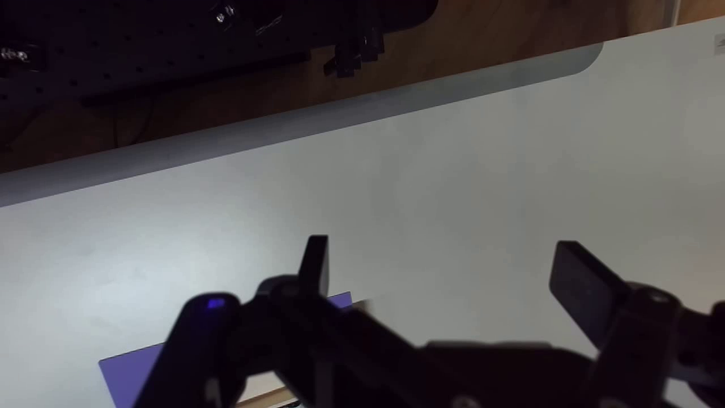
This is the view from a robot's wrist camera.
Figure out whether pixel 93,127 or pixel 29,284 is nearer the camera.

Pixel 29,284

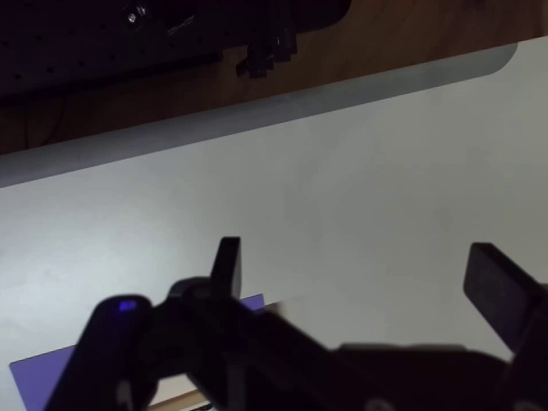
Figure out whether pixel 313,40 or pixel 132,25 is nearer the camera.

Pixel 132,25

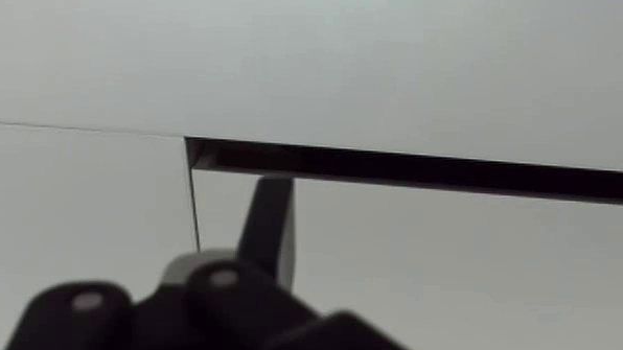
Figure out whether pixel 250,232 or pixel 73,200 is nearer the camera.

Pixel 250,232

